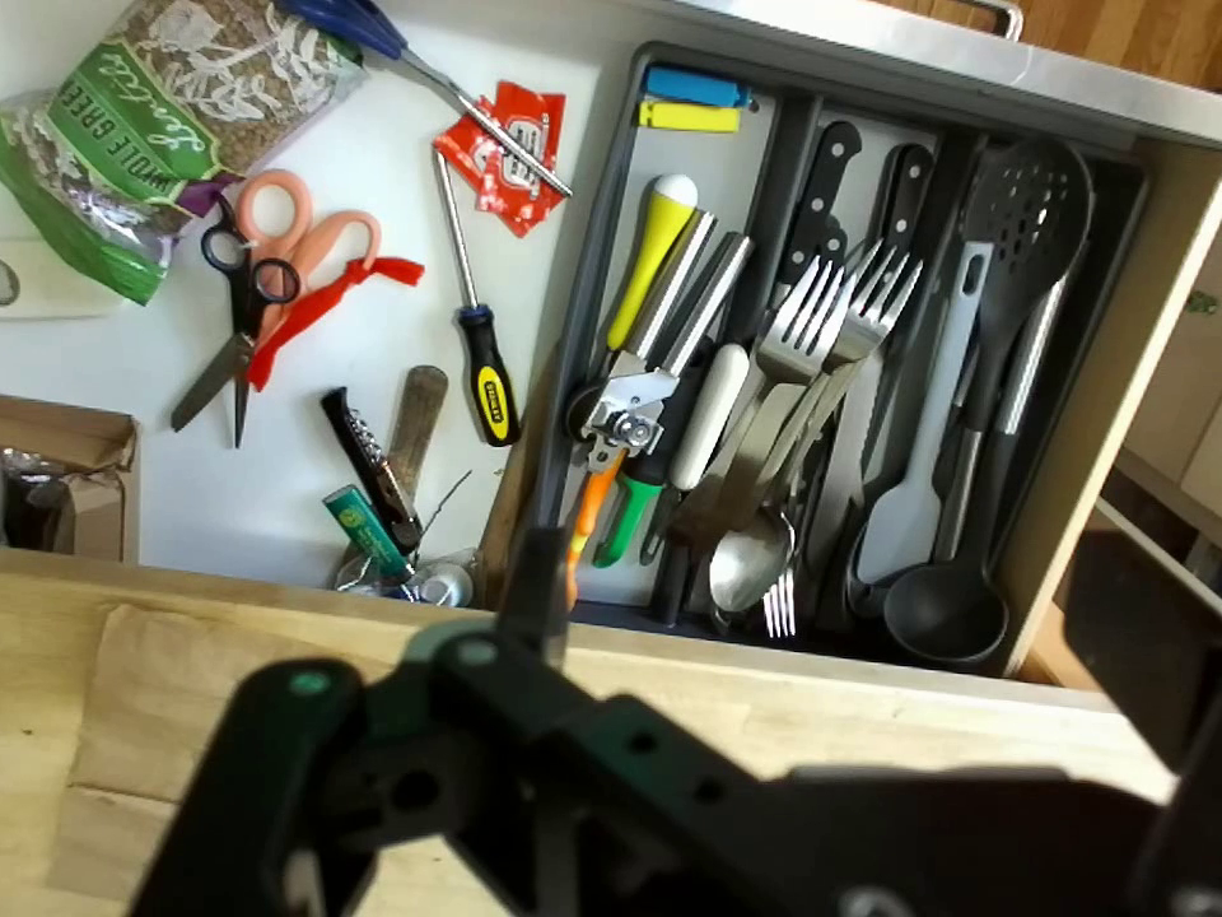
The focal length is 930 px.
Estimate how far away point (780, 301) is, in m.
0.587
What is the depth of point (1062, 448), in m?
0.619
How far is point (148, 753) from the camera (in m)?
0.498
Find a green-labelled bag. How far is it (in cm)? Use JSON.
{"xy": [161, 126], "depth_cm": 49.4}
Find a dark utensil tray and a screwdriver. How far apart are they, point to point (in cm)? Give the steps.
Dark utensil tray: at (596, 294), depth ≈ 59.4 cm
Screwdriver: at (480, 362), depth ≈ 60.5 cm
Offset across the image ≈ 8.6 cm
Depth offset = 60.5 − 59.4 = 1.1 cm
Straight-line distance = √(offset across the image² + depth offset²) = √(8.6² + 1.1²) = 8.7 cm
